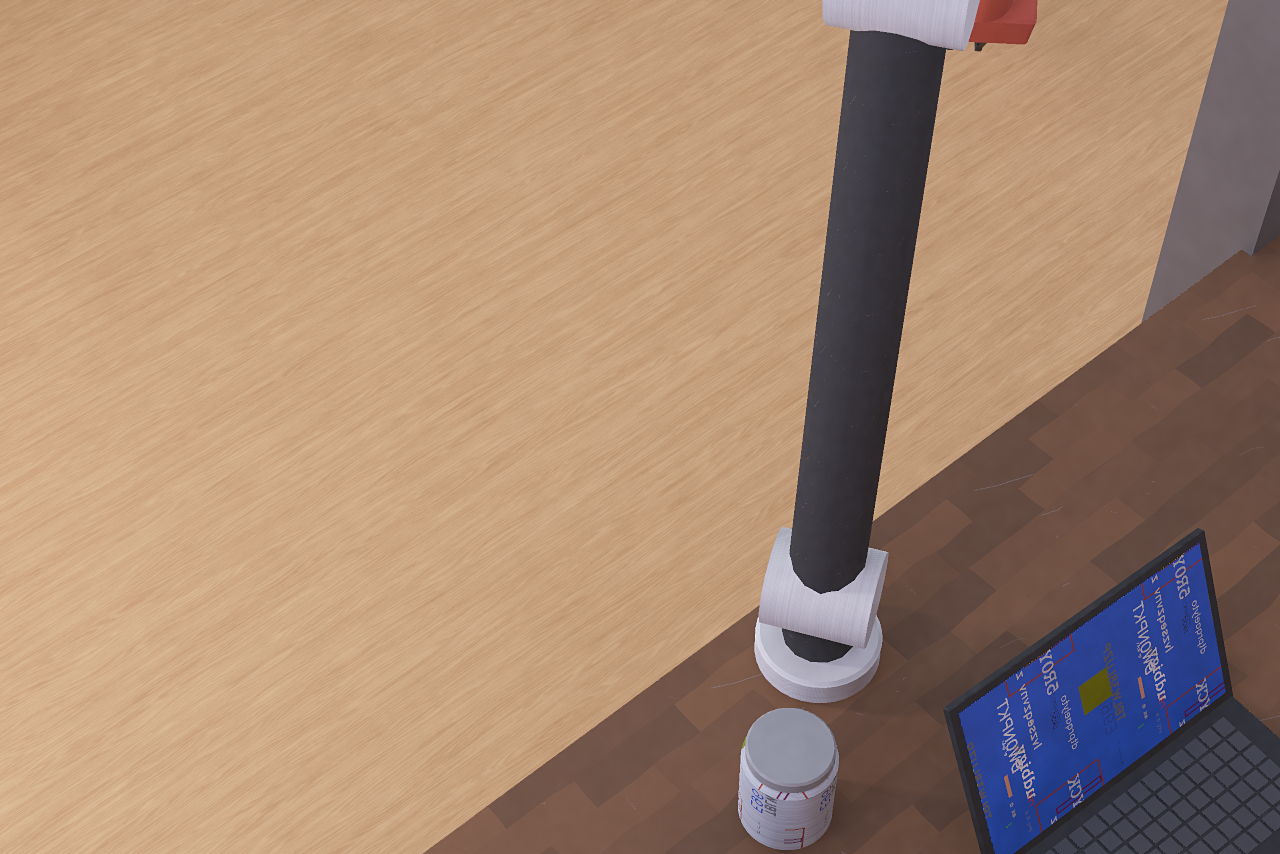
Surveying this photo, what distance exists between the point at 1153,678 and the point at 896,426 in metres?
1.271

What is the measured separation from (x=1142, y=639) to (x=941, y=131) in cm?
184.9

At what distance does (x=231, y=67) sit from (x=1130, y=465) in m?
2.114

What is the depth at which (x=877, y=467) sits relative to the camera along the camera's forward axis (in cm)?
172.7

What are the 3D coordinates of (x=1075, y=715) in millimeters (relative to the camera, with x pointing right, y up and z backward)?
(390, -258, -1777)

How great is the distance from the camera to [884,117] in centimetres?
146.0

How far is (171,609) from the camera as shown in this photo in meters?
2.864

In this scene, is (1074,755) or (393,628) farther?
(393,628)

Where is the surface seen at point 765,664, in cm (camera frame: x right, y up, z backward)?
(12.1, -22.8, -190.7)

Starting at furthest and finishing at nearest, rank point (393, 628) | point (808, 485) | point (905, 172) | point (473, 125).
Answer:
point (473, 125) > point (393, 628) > point (808, 485) > point (905, 172)

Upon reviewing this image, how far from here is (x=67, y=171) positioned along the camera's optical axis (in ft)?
11.349

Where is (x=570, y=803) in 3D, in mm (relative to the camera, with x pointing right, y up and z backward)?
(-65, -350, -1841)

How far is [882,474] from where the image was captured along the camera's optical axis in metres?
3.010

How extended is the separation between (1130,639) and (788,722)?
1.051 feet

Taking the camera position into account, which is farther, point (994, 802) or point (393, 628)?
point (393, 628)

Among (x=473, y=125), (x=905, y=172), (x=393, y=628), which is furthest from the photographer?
(x=473, y=125)

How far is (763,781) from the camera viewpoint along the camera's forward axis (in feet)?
5.680

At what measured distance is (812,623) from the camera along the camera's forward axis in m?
1.831

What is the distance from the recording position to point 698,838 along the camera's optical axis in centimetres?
181.7

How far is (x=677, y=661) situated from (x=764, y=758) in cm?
106.4

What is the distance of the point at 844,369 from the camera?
1.632 m

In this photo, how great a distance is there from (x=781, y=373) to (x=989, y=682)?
4.828 ft

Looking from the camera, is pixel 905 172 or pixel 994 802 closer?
pixel 905 172
